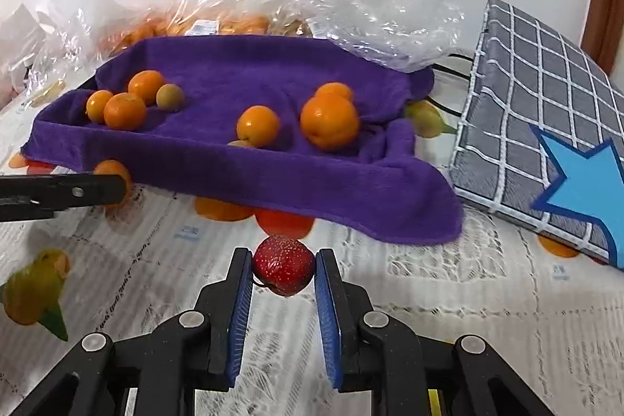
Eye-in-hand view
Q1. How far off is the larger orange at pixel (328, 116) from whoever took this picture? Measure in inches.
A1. about 8.7 in

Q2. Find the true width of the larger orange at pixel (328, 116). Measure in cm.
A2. about 4.2 cm

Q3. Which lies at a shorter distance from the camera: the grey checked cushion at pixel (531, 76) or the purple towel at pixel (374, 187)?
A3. the purple towel

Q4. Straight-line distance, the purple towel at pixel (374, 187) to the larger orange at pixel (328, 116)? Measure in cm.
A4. about 6.8 cm

